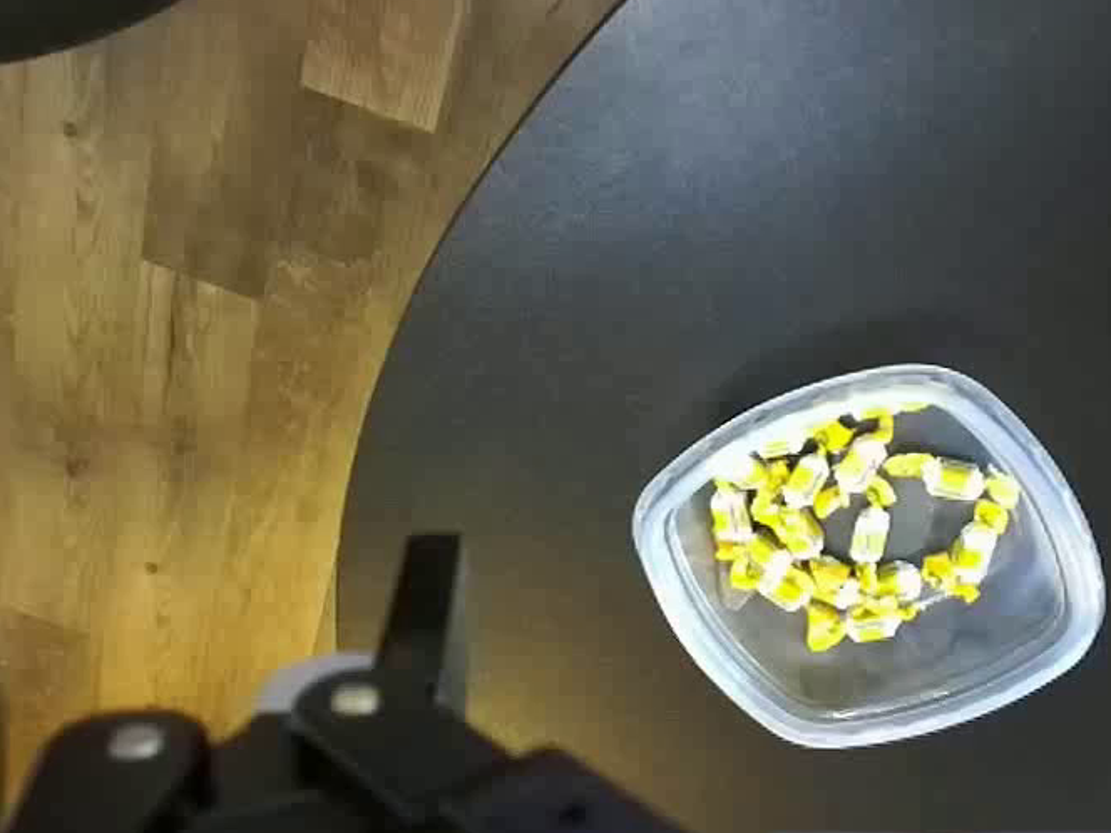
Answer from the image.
<question>Let me know whether the container near [969, 658] exceeds 0.088 m in width.
A) No
B) Yes</question>
<answer>B)</answer>
